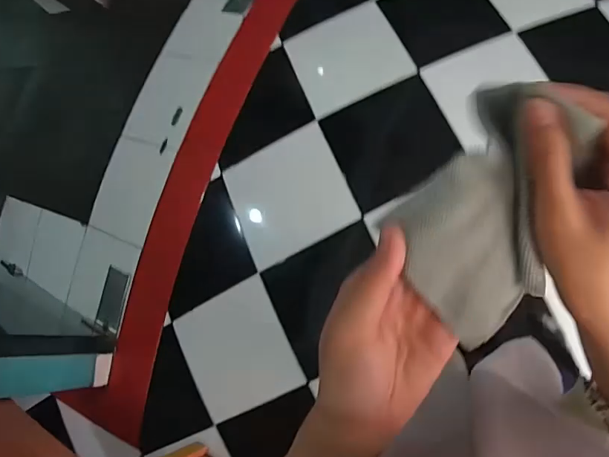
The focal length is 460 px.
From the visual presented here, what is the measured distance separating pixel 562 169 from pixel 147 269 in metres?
1.654

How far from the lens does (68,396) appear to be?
173.7 centimetres

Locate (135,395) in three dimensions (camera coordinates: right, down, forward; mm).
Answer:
(-692, 615, 1616)

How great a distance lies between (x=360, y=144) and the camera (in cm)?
154.0

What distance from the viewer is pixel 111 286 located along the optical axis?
1.726 metres

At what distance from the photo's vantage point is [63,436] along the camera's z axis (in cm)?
176.5

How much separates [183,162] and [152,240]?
1.012 ft

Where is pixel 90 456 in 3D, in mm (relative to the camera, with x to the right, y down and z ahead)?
(-1011, 939, 1686)

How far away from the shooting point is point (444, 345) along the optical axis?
230mm

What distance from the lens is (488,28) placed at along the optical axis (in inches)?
56.80

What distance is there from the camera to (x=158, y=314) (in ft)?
5.297

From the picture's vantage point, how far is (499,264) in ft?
0.720

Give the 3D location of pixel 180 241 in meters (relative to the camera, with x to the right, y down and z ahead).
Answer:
(-0.461, 0.041, 1.648)

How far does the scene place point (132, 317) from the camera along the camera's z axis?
1.661 meters

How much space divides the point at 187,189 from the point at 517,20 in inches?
53.87
